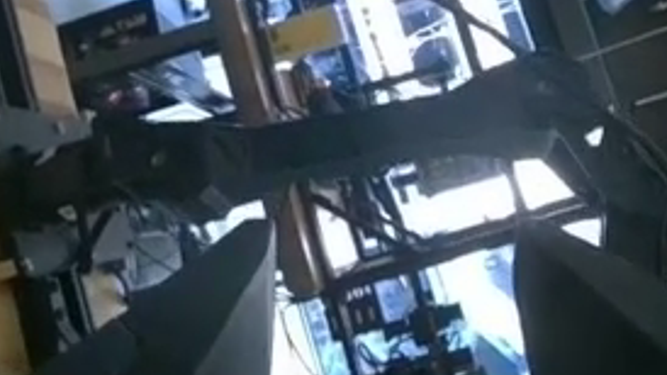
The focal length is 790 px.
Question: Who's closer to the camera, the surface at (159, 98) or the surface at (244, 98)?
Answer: The surface at (244, 98)

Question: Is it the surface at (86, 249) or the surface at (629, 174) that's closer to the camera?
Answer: The surface at (629, 174)

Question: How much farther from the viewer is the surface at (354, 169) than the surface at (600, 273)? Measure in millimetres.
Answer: 470 mm

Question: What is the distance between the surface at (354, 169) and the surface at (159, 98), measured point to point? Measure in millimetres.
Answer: 2306 mm

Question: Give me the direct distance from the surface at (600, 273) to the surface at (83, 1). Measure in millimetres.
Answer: 3226 mm

